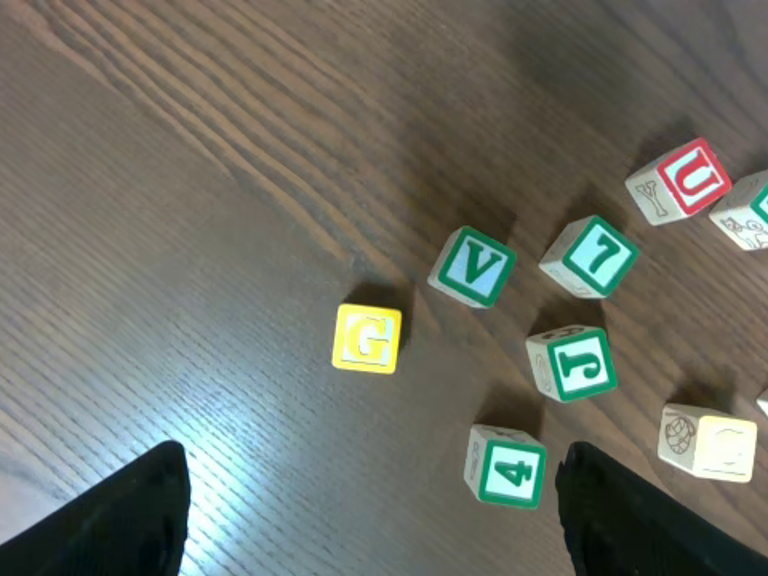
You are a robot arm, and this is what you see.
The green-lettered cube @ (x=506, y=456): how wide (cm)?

3.8 centimeters

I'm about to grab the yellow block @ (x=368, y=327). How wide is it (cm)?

2.9 centimeters

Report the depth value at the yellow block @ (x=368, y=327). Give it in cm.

24.5 centimeters

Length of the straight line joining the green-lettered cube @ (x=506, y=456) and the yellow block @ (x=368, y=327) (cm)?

9.0 centimeters

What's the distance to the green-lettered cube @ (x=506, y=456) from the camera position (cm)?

24.7 centimeters

